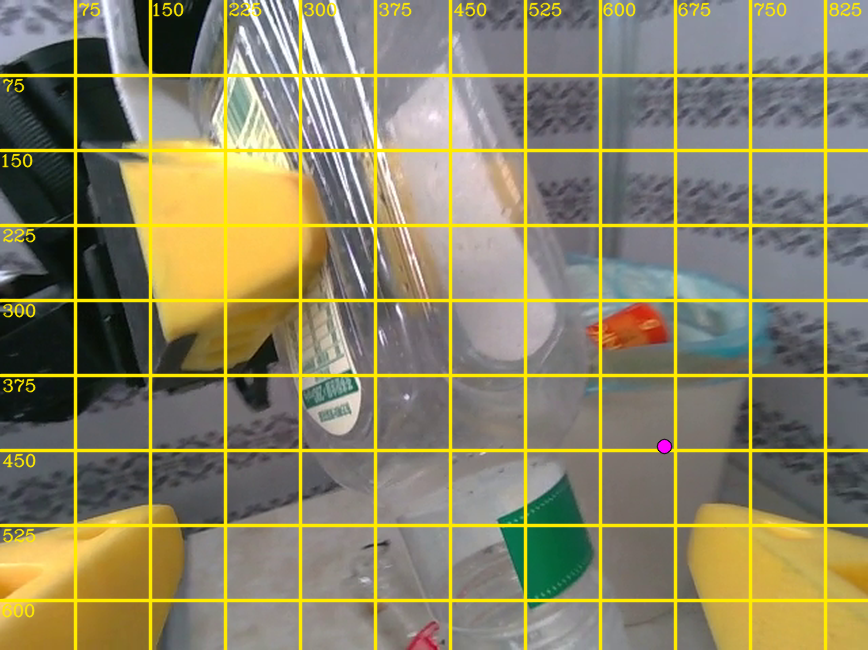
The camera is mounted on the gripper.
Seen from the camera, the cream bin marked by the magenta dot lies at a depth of 42 cm.
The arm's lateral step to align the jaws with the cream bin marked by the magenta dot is 18 cm right.
